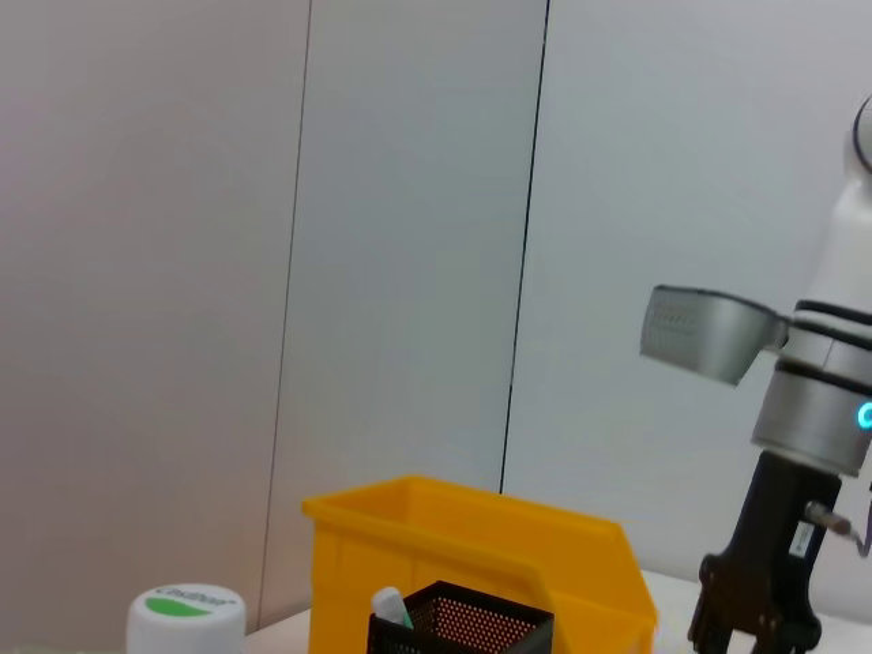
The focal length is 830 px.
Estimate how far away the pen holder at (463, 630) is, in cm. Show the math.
True size: about 9.9 cm
Edge pixels: (369, 617), (552, 617)
Size in the image = 552 - 369 = 183 px
Depth = focal length * true size / size in the image = 830 * 9.9 / 183 = 44.9 cm
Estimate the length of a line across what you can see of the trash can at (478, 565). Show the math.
True size: about 22.6 cm
Edge pixels: (312, 565), (636, 565)
Size in the image = 636 - 312 = 324 px
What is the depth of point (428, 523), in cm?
66.4
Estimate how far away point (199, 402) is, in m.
0.583
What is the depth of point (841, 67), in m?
0.817
